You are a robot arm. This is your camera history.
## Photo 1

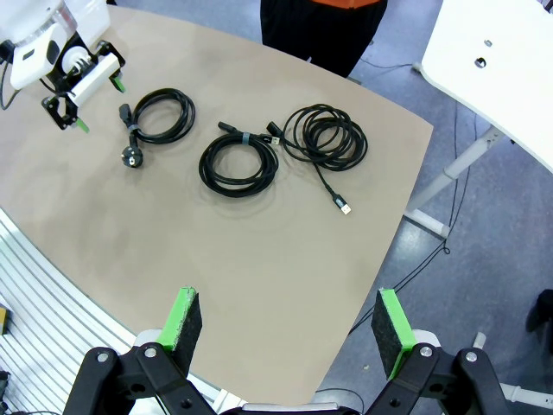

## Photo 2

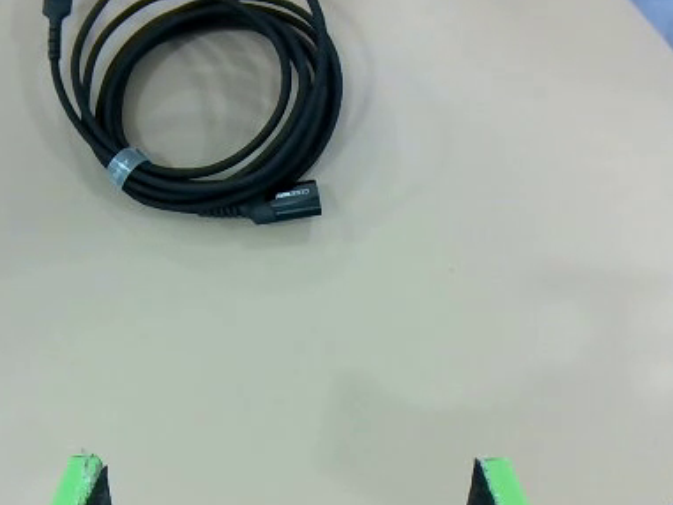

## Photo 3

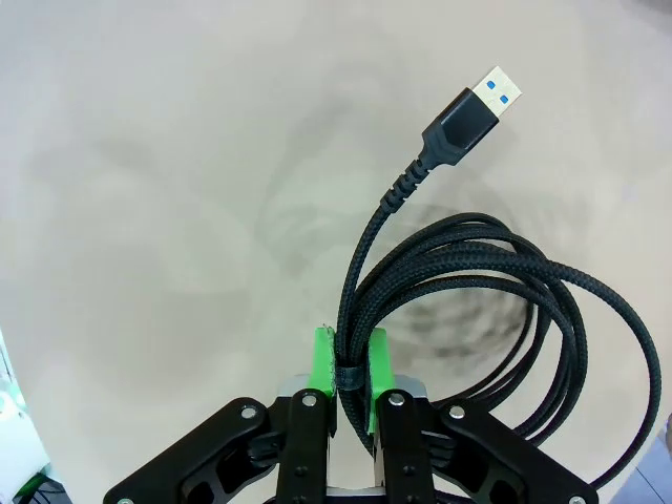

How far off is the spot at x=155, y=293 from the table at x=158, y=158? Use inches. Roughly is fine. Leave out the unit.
3
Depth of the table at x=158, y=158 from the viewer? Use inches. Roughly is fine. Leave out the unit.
7
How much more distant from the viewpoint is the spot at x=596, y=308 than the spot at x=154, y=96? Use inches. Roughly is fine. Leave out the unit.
1
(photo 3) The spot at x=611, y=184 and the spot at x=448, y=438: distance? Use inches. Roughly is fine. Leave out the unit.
7
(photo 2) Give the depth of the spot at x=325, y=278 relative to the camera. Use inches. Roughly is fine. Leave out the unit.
12
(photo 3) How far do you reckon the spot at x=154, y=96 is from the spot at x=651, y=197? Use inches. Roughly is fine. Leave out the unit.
12
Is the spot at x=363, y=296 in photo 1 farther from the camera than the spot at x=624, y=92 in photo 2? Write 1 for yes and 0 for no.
1
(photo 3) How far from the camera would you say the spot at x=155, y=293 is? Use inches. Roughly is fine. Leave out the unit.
8
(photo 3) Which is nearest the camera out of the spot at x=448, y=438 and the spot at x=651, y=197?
spot at x=448, y=438
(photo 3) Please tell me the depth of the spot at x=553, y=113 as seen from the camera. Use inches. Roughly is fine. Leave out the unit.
7
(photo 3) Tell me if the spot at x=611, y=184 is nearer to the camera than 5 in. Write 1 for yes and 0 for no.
0
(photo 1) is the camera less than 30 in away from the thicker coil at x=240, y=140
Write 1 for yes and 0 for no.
1
